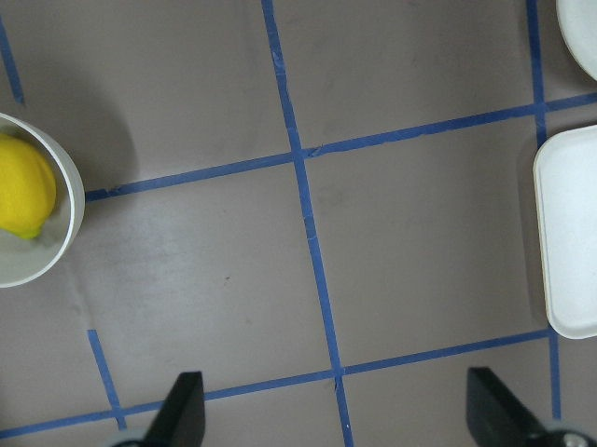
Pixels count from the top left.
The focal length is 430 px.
Say whether the lemon at (28, 182) is left of the gripper. Reply YES or NO.
Answer:
YES
Advance the TCP 9 cm along its approach direction: would it remain short of the lemon at (28, 182)? Reply YES or NO.
Answer:
YES
